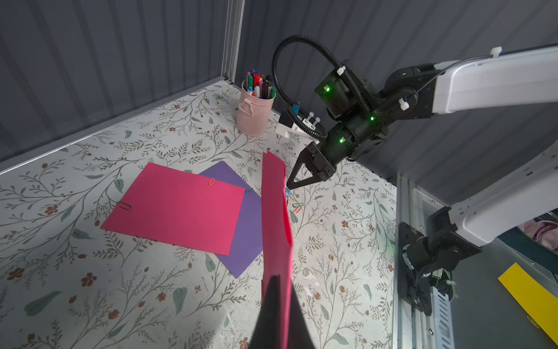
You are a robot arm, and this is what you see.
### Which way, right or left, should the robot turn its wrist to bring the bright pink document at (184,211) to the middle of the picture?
Left

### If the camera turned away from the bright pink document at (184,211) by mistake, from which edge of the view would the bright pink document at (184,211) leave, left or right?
Left

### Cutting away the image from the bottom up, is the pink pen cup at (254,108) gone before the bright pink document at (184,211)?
No

